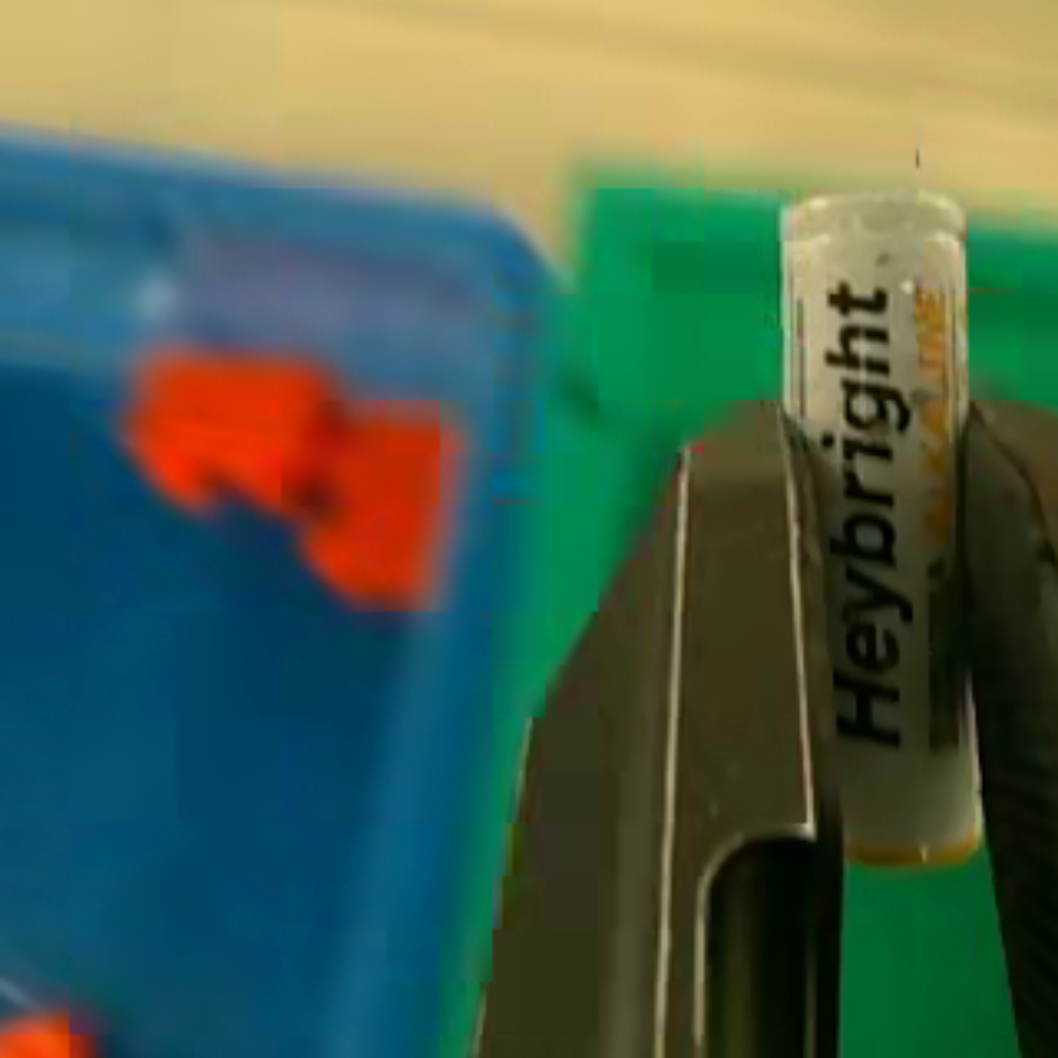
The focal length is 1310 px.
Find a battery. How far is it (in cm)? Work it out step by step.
Position in the image: (877, 510)
Endpoints: (871, 193), (888, 860)
Apparent size = √((888 − 871)² + (860 − 193)²) = 667 px
True size ≈ 4.5 cm
Distance = focal length × true size / apparent size = 1310 × 4.5 / 667 = 8.8 cm
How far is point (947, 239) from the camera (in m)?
0.09
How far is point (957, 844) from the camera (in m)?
0.09
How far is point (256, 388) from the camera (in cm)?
21.7
